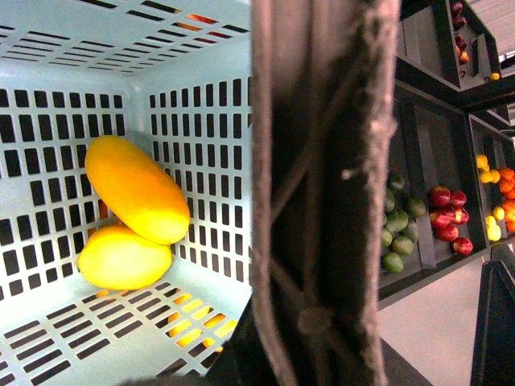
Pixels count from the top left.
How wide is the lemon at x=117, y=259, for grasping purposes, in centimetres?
7.1 cm
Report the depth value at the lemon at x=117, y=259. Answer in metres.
0.276 m
